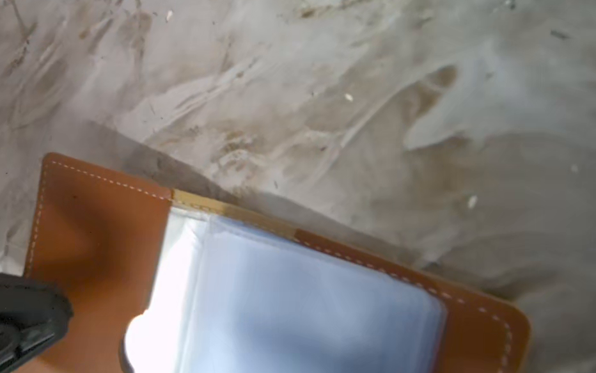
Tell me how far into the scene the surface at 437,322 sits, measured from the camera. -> 0.111m
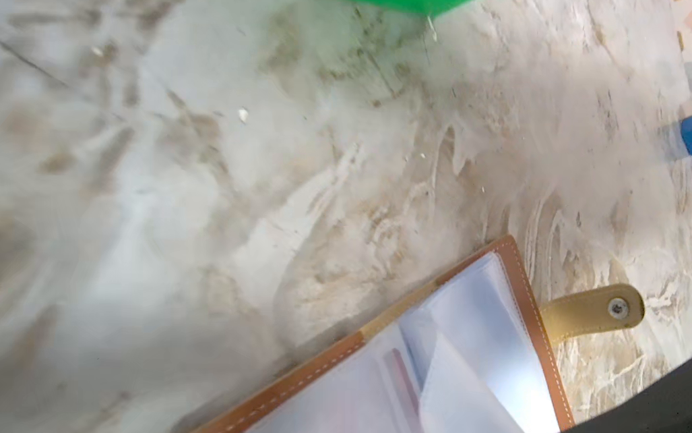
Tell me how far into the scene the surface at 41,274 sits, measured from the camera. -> 0.113m
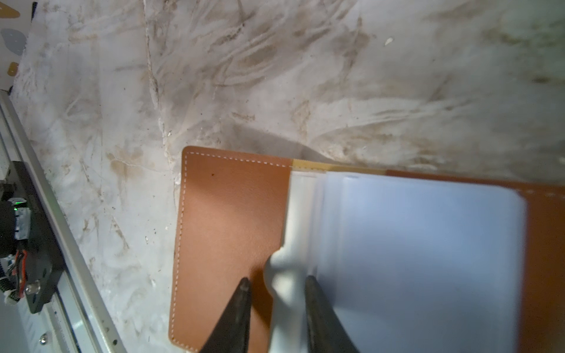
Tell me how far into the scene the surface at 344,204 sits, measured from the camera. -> 0.089m
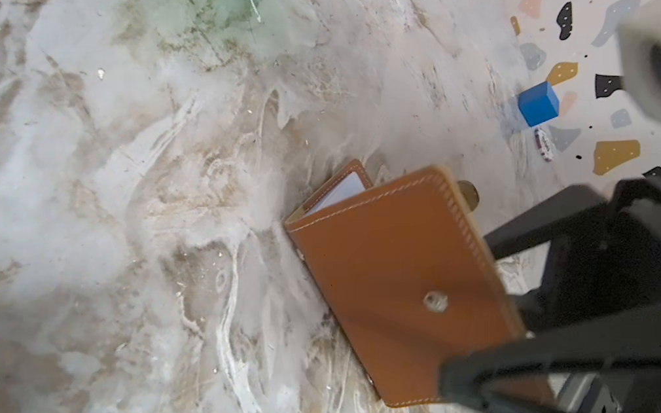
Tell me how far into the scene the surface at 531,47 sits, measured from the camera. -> 0.695m
